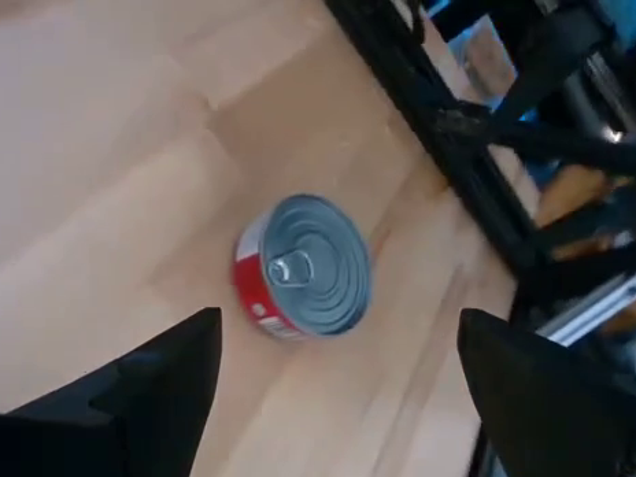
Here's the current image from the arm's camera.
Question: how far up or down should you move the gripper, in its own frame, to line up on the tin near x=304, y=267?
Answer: 4 cm down.

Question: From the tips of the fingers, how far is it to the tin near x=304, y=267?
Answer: ~15 cm.

